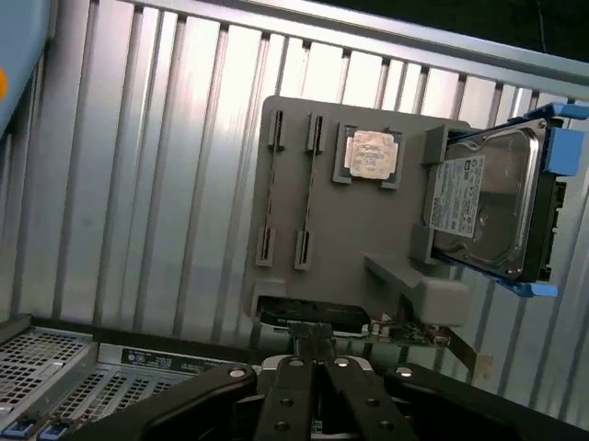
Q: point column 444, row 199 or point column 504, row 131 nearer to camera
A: point column 504, row 131
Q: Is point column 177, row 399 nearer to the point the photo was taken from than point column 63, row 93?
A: yes
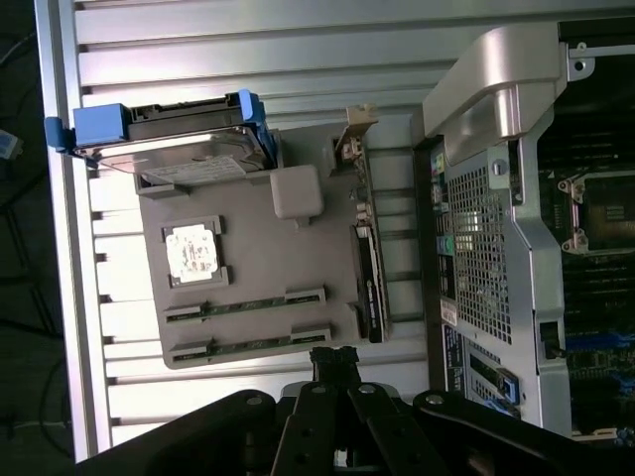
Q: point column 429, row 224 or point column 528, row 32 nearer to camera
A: point column 528, row 32
